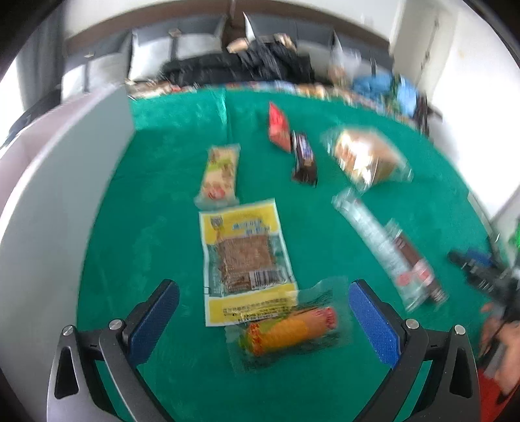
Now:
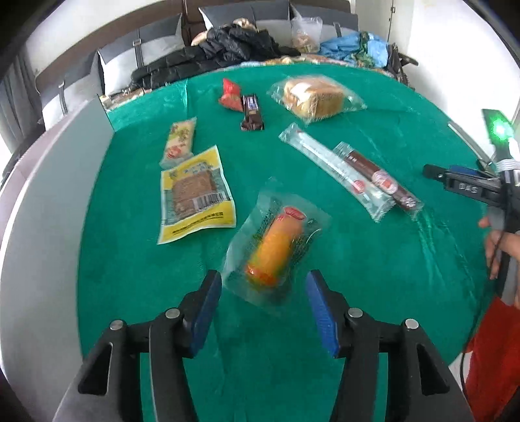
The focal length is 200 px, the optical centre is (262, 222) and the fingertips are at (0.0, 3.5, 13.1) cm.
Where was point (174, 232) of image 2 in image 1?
[224, 311]
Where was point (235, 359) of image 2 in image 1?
out of view
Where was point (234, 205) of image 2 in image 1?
[297, 290]
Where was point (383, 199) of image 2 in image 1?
[420, 291]
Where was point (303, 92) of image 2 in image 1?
[366, 155]
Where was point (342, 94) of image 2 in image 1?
[397, 162]
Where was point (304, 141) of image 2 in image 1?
[359, 215]
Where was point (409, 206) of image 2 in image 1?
[438, 299]
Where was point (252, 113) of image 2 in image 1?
[308, 165]
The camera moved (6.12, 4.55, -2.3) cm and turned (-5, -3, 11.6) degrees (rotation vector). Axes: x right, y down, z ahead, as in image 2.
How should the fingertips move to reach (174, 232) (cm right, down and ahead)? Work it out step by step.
Same point in image 1: (224, 311)
Lens distortion: small
With the camera's turn undone = (224, 311) rotated by (5, 3, -11.6) degrees = (252, 295)
Parallax in x = 252 - 174 = 78 px
Pixels from centre = 252 - 262 = -10 px
Depth = (focal length × move right - pixels from centre × move ahead) / parallax = (200 × 6.12 - (-10) × (-2.3)) / 78 = (1224 - 23) / 78 = 1201 / 78 = 15.4 cm
Right of the camera ≈ -7.3 cm
Down from the camera ≈ 0.8 cm
From the fingertips = (right, down, depth) - fingertips = (-7.3, 0.8, 15.4) - (0.0, 3.5, 13.1) = (-7.3, -2.7, 2.3) cm
Between the fingers? no
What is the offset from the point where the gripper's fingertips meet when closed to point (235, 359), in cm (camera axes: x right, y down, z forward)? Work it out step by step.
Same point in image 1: out of view, so can't triangulate
Depth by eye ≈ 11.2 cm
Right of the camera ≈ -1.8 cm
Down from the camera ≈ 9.3 cm
From the fingertips = (right, down, depth) - fingertips = (-1.8, 9.3, 11.2) - (0.0, 3.5, 13.1) = (-1.8, 5.8, -1.9) cm
Between the fingers? no
